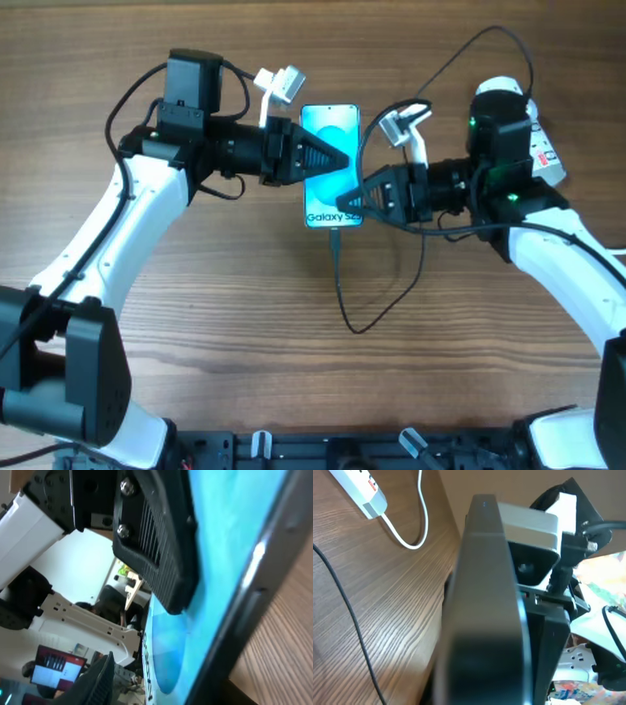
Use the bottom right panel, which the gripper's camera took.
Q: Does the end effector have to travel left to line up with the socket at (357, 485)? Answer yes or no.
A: yes
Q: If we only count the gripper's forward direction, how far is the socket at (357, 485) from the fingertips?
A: 31.0 centimeters
